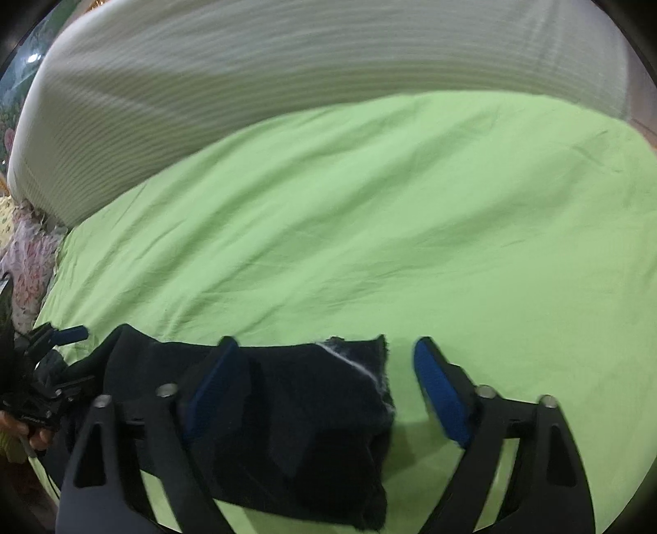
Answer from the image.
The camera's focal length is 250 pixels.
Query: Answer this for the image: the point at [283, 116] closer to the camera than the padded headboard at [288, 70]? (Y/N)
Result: N
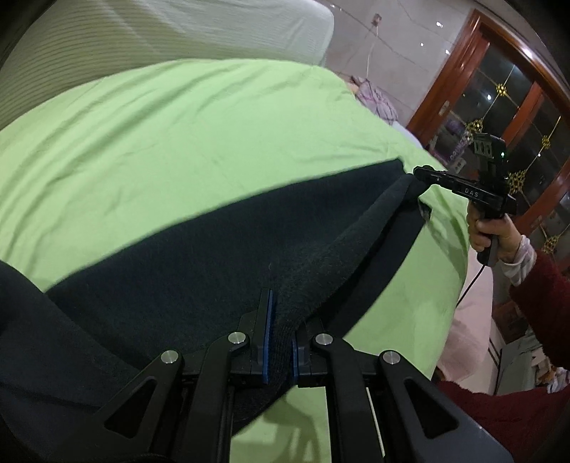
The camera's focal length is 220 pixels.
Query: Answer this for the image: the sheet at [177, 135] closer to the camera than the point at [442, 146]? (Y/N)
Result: Y
